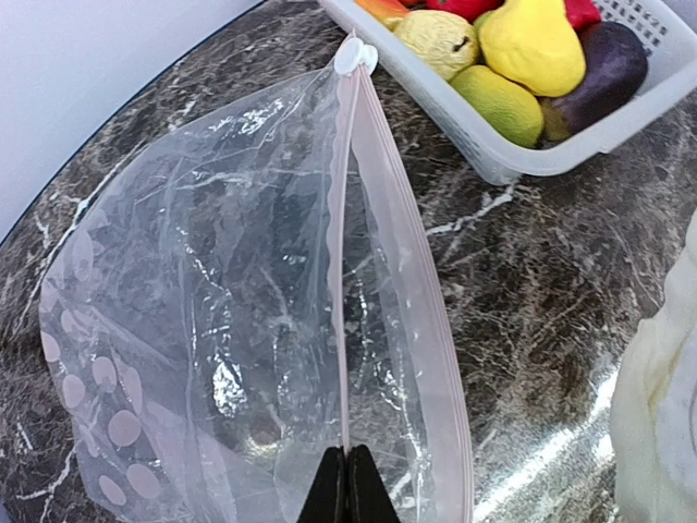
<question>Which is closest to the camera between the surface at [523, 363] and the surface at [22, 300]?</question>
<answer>surface at [523, 363]</answer>
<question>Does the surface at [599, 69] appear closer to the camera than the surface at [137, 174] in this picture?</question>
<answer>yes</answer>
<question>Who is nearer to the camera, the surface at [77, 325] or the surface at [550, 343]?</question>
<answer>surface at [550, 343]</answer>
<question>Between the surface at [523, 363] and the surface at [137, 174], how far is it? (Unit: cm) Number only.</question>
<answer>37.8</answer>
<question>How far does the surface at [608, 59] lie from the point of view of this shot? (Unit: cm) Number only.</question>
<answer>20.4</answer>
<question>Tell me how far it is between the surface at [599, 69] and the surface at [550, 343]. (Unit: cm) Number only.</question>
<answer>21.1</answer>
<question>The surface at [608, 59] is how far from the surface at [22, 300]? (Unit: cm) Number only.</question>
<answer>62.4</answer>
